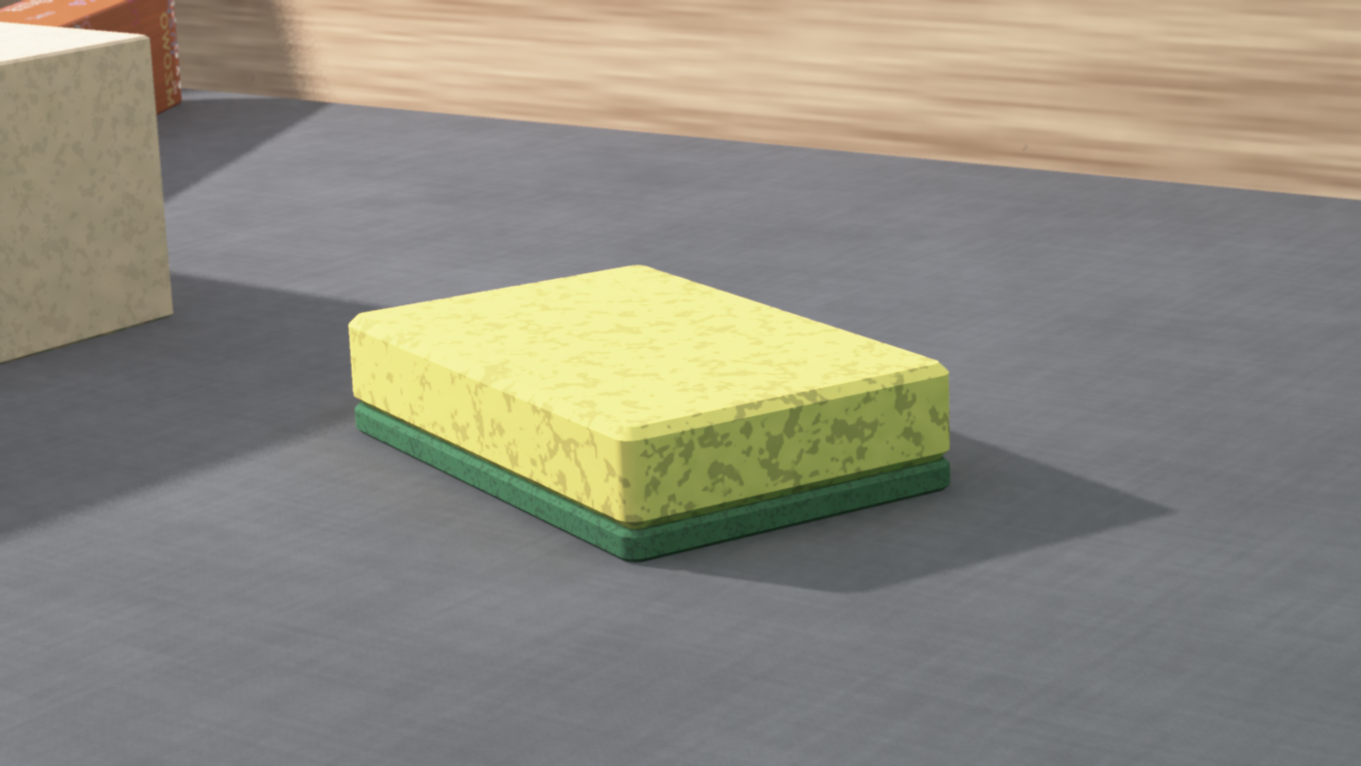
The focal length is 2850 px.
is the sponge located at (651, 408) nearer to camera compared to the spot at (176, 192)
[a] Yes
[b] No
Answer: a
How far is the spot at (860, 389) from me, looking through this camera?
[a] 29.3 cm
[b] 53.0 cm
Answer: b
Please verify whether the lens is less than 72 cm from the spot at (1108, 492).
[a] Yes
[b] No
Answer: a
Give me the range from the camera to the spot at (170, 217).
[a] 82.6 cm
[b] 41.1 cm
Answer: a
Estimate the distance from the camera to the spot at (366, 373).
[a] 116.7 cm
[b] 59.0 cm
Answer: b
When you look at this picture and think about how far things are from the camera, which would you say is nearer, the spot at (719, 302) or the spot at (161, 49)?
[a] the spot at (161, 49)
[b] the spot at (719, 302)
Answer: b
Report the point-to-point distance between the sponge located at (651, 408) and the spot at (366, 373).
[a] 9.5 cm
[b] 18.9 cm
[c] 37.8 cm
[d] 75.5 cm
Answer: a
